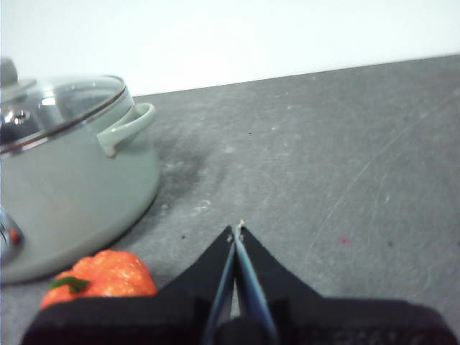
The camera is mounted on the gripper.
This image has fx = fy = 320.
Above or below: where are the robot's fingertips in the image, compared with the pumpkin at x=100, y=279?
The robot's fingertips appear above the pumpkin at x=100, y=279 in the image.
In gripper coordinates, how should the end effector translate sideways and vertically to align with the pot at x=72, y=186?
Move the gripper 143 mm left and 44 mm down.
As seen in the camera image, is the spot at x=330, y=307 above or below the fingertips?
In the camera image, the spot at x=330, y=307 is below the fingertips.
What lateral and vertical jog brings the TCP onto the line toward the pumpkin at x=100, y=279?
Translate 97 mm left and 85 mm down.
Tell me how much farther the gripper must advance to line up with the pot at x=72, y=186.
About 147 mm along the axis.
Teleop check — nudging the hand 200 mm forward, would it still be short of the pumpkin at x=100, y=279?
no
